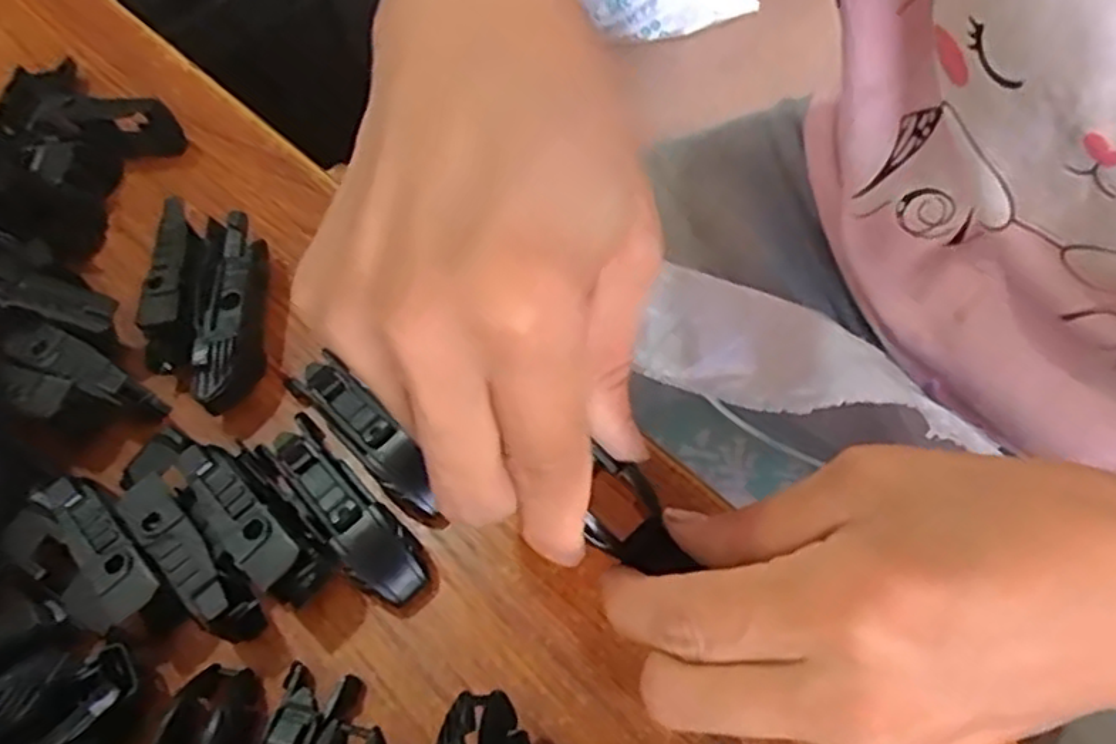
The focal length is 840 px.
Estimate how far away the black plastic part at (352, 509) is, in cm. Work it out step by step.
Edges: (277, 438), (417, 596)
True size: about 6.3 cm
Size in pixels = sqrt((417 - 277)^2 + (596 - 438)^2) = 211 px
Depth = focal length * true size / size in pixels = 840 * 6.3 / 211 = 25.1 cm
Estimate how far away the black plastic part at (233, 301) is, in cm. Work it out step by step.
Edges: (233, 211), (224, 414)
True size: about 6.8 cm
Size in pixels = sqrt((233 - 224)^2 + (414 - 211)^2) = 203 px
Depth = focal length * true size / size in pixels = 840 * 6.8 / 203 = 28.1 cm
